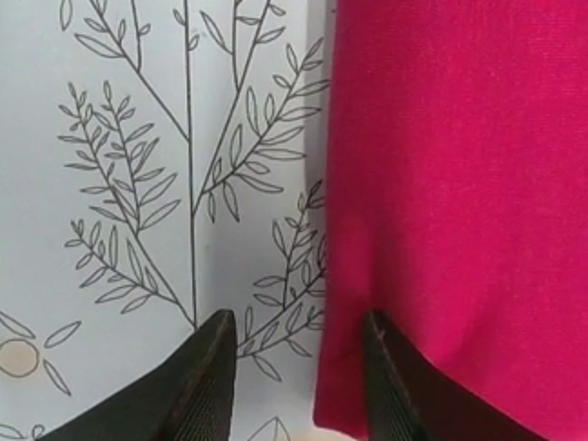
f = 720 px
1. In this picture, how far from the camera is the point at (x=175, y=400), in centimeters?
9.4 cm from the camera.
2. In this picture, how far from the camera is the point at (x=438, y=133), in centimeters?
14.0 cm from the camera.
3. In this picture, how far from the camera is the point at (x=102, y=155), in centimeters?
14.2 cm from the camera.
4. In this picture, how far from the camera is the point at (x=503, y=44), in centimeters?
13.7 cm from the camera.
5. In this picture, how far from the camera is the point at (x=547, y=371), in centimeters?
15.4 cm from the camera.
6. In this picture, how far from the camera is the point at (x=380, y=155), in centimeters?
14.1 cm from the camera.
